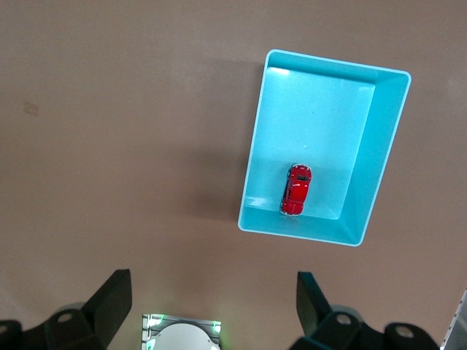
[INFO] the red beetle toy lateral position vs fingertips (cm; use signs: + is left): -14
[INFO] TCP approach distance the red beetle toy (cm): 41
